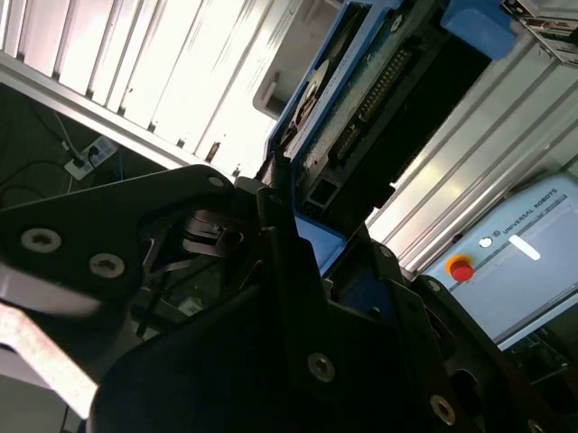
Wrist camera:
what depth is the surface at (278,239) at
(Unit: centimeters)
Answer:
9.4 centimeters
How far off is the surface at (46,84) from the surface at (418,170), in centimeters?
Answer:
47.4 centimeters
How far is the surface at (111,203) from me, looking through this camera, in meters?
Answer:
0.082 meters
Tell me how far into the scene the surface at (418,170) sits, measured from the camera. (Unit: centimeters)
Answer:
47.2 centimeters
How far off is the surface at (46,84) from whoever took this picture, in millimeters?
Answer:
423 millimeters
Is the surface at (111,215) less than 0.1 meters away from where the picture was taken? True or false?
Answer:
true
